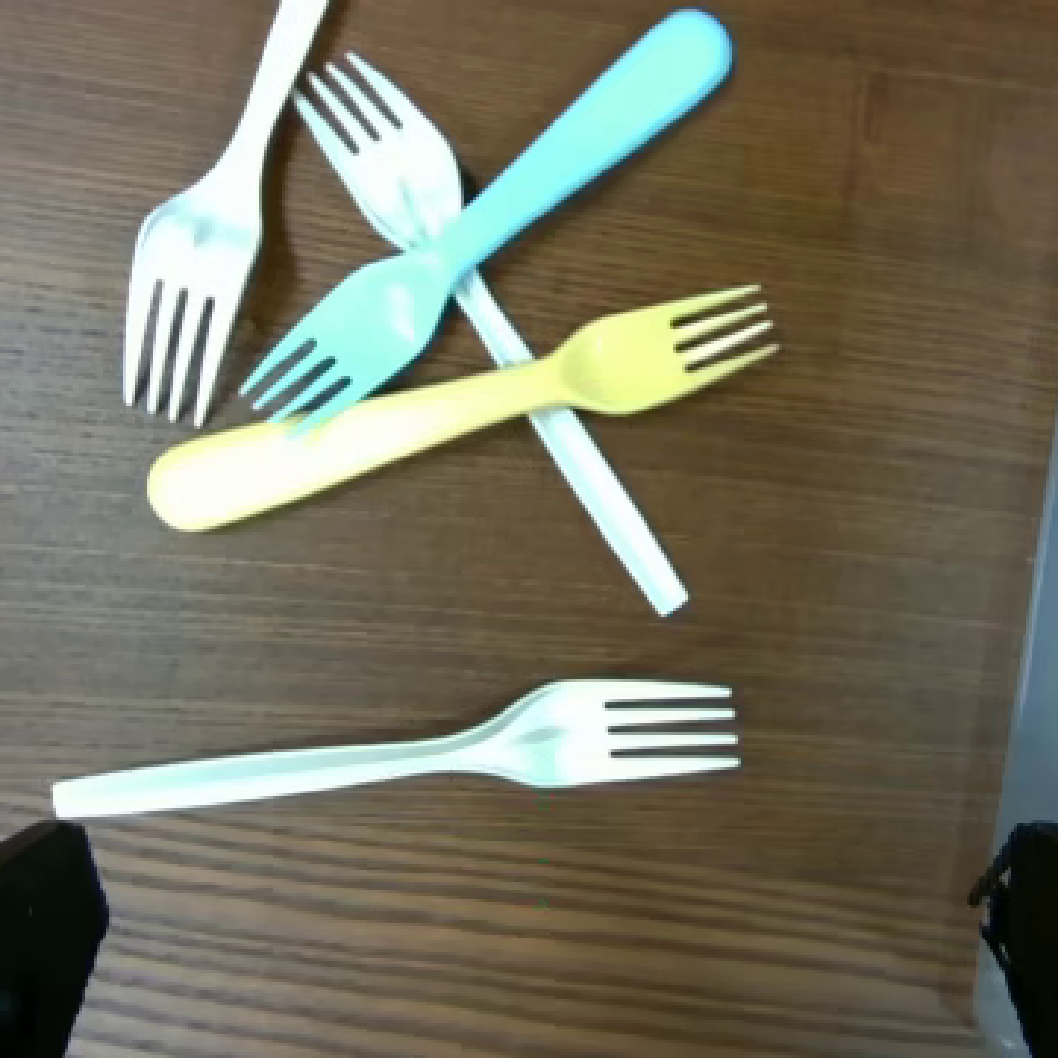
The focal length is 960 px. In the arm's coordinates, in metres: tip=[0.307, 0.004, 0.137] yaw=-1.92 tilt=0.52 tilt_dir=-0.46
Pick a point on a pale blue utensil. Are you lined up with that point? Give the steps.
Pale blue utensil: pixel (362, 336)
Going straight down, the gripper lands at: (517, 700)
Offset right in the image ≈ -0.039 m
Offset up in the image ≈ 0.089 m
Image right, in the arm's axes = (cos(yaw), sin(yaw)) = (cos(-1.92), sin(-1.92)) = (-0.342, -0.940)
Image up, in the arm's axes = (-sin(yaw), cos(yaw)) = (0.940, -0.342)
Move = offset right × image right + offset up × image up = -0.039 × (-0.342, -0.940) + 0.089 × (0.940, -0.342) = (0.097, 0.006) m
Target = tip + move = (0.307, 0.004) + (0.097, 0.006) = (0.404, 0.010) m
Distance to move = √(0.097² + 0.006²) = 0.097 m
Lined up (within 0.02 m)? 0.097 ≥ 0.02, so no
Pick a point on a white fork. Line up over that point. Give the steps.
White fork: pixel (551, 745)
Going straight down, the gripper lands at: (517, 700)
Offset right in the image ≈ 0.008 m
Offset up in the image ≈ -0.011 m
Image right, in the arm's axes = (cos(yaw), sin(yaw)) = (cos(-1.92), sin(-1.92)) = (-0.342, -0.940)
Image up, in the arm's axes = (-sin(yaw), cos(yaw)) = (0.940, -0.342)
Move = offset right × image right + offset up × image up = 0.008 × (-0.342, -0.940) + (-0.011) × (0.940, -0.342) = (-0.013, -0.004) m
Target = tip + move = (0.307, 0.004) + (-0.013, -0.004) = (0.294, 0.000) m
Distance to move = √((-0.013)² + (-0.004)²) = 0.014 m
Lined up to begin with (within 0.02 m)? 0.014 < 0.02, so yes
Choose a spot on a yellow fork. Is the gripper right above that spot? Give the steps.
Yellow fork: pixel (233, 474)
Going straight down, the gripper lands at: (517, 700)
Offset right in the image ≈ -0.070 m
Offset up in the image ≈ 0.055 m
Image right, in the arm's axes = (cos(yaw), sin(yaw)) = (cos(-1.92), sin(-1.92)) = (-0.342, -0.940)
Image up, in the arm's axes = (-sin(yaw), cos(yaw)) = (0.940, -0.342)
Move = offset right × image right + offset up × image up = -0.070 × (-0.342, -0.940) + 0.055 × (0.940, -0.342) = (0.076, 0.047) m
Target = tip + move = (0.307, 0.004) + (0.076, 0.047) = (0.383, 0.051) m
Distance to move = √(0.076² + 0.047²) = 0.089 m
Lined up (within 0.02 m)? 0.089 ≥ 0.02, so no
